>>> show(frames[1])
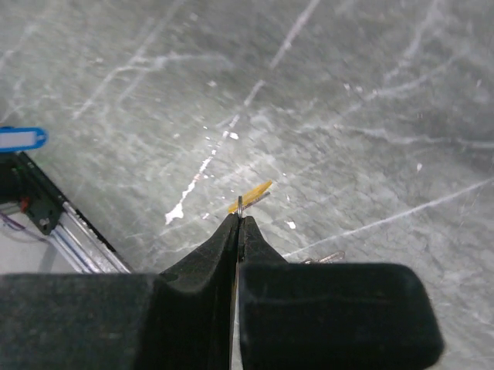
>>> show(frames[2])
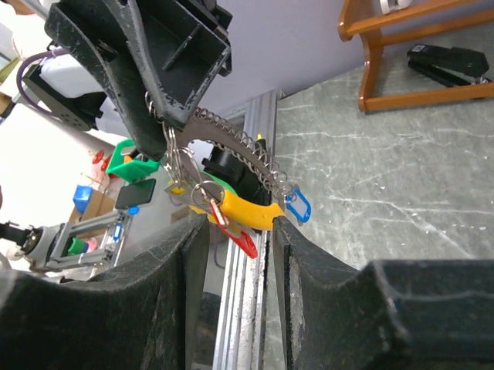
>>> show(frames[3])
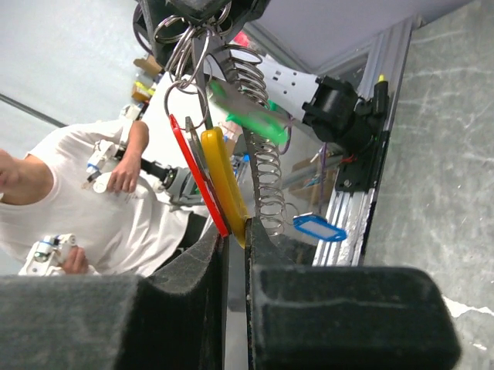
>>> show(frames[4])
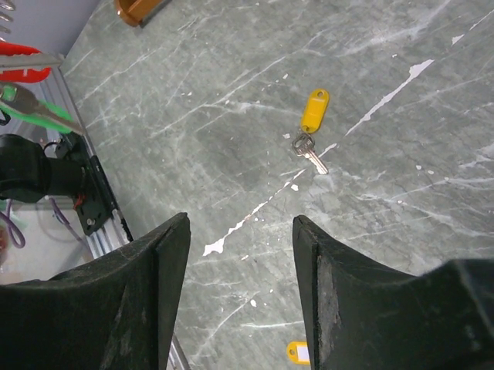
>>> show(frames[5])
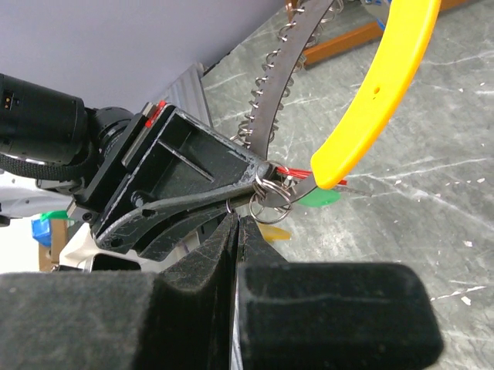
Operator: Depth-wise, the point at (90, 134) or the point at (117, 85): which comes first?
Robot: The point at (90, 134).
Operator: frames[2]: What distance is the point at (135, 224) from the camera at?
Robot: Approx. 86.6 cm.
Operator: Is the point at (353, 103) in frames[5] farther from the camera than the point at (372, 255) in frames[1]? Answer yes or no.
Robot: No.
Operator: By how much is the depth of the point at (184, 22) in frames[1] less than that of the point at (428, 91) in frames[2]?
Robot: 18.4 cm.
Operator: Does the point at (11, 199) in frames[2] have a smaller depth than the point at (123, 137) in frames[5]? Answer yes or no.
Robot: No.
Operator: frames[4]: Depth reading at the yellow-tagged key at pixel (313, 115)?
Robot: Approx. 32.6 cm.
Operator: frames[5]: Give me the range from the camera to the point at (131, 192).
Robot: Approx. 19.1 cm.
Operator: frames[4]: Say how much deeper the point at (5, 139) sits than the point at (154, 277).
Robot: Approx. 32.0 cm.
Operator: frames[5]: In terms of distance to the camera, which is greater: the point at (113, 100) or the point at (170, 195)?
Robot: The point at (113, 100).
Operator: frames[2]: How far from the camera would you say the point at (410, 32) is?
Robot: Approx. 59.3 cm.
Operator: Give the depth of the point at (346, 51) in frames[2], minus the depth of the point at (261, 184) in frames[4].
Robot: 32.2 cm.
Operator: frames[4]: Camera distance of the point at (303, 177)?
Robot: Approx. 33.1 cm.
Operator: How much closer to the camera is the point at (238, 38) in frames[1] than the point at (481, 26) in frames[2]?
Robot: 24.1 cm.
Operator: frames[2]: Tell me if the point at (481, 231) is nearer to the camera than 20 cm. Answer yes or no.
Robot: No.
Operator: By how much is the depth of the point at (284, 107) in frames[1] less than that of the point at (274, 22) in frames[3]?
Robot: 46.6 cm.
